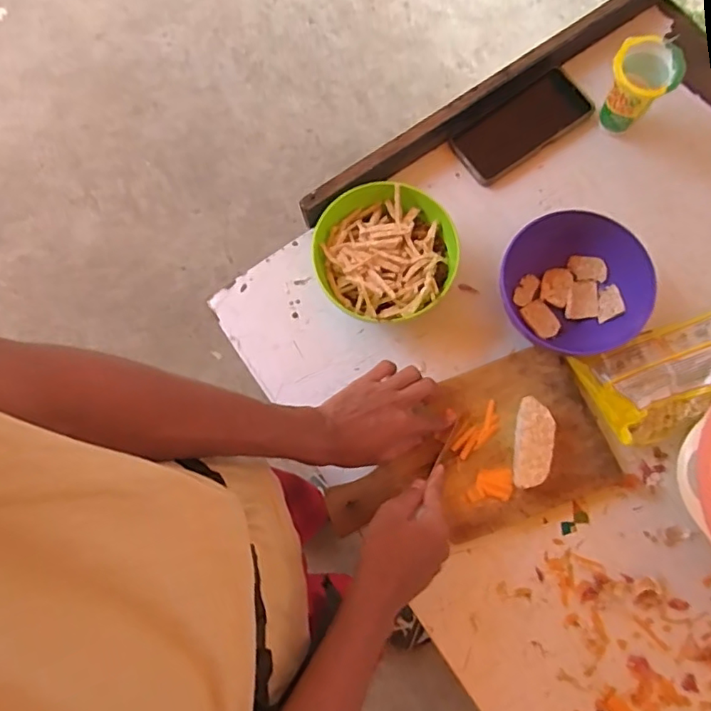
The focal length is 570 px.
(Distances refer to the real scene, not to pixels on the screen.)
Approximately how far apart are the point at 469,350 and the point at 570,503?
193 millimetres

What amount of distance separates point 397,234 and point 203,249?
98.4cm

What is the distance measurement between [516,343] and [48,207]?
141.5 centimetres

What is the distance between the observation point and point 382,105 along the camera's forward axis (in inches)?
60.14

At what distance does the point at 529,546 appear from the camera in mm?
590

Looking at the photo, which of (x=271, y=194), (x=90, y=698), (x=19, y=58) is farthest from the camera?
(x=19, y=58)

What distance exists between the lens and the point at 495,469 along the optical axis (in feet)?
1.944

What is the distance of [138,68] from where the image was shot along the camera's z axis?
5.298 ft

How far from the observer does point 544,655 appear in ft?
1.856

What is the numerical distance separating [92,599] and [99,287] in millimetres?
1408

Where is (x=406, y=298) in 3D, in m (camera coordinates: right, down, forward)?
(0.054, -0.060, 0.597)

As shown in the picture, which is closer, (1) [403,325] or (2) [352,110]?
(1) [403,325]

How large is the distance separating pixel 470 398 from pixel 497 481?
0.092 meters

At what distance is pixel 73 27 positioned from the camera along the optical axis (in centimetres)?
165.9

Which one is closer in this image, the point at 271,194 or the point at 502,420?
the point at 502,420

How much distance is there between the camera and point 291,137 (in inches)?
60.33

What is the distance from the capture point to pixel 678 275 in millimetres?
644

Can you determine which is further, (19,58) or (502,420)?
(19,58)

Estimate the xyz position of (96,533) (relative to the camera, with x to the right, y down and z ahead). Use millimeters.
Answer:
(-123, 85, 269)

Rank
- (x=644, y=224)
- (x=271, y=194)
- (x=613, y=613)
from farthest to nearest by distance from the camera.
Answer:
(x=271, y=194) → (x=644, y=224) → (x=613, y=613)

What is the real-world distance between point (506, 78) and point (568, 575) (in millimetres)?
562

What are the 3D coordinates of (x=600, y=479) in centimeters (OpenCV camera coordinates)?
(25.2, 12.8, 58.1)

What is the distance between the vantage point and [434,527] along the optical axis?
1.699 feet
